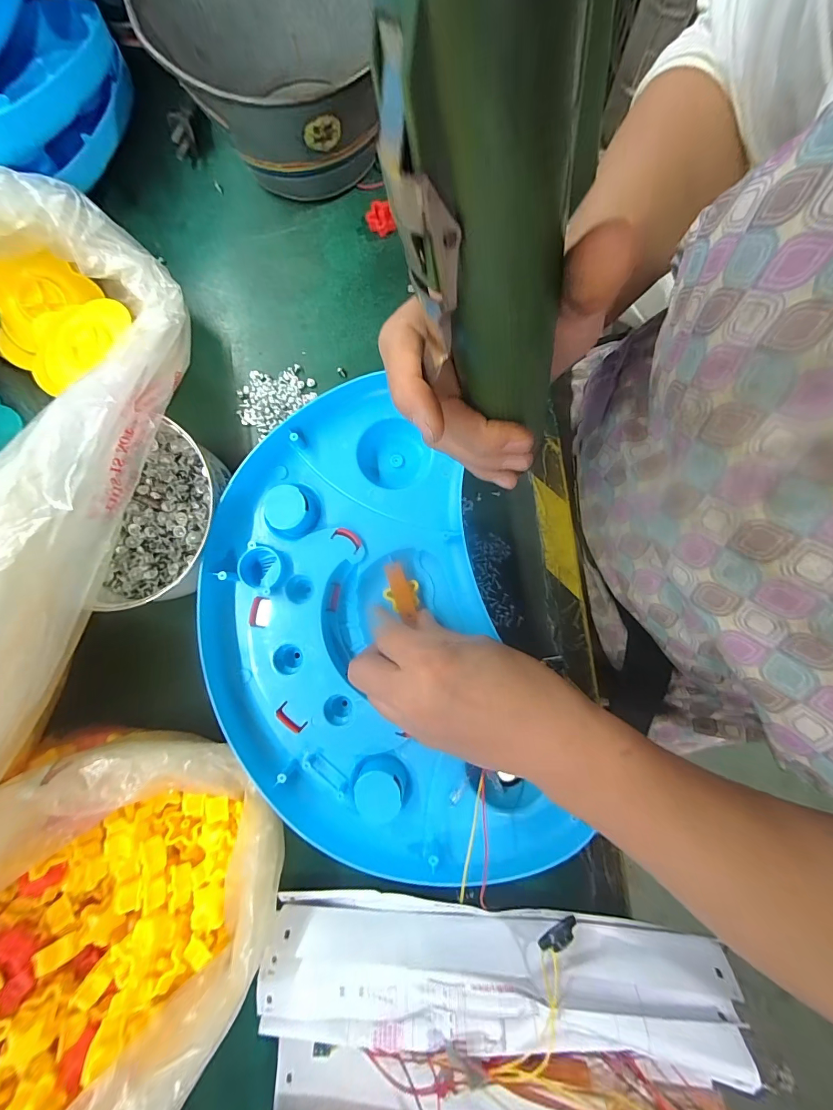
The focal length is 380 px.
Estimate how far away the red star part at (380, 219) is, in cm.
33.6
